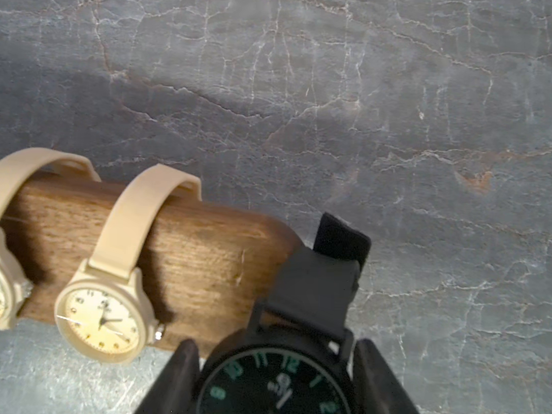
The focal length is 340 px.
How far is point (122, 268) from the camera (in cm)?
11.0
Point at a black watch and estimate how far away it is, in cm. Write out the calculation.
Location: (274, 391)
Edges: (219, 343), (350, 352)
Size in the image = √((350 − 219)² + (352 − 343)²) = 131 px
Real size ≈ 3.0 cm
Distance from the camera = focal length × real size ÷ size in the image = 340 × 3.0 ÷ 131 = 7.8 cm
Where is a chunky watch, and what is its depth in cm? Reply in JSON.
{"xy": [104, 311], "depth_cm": 10.9}
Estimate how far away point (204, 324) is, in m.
0.116
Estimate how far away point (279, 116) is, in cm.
20.8
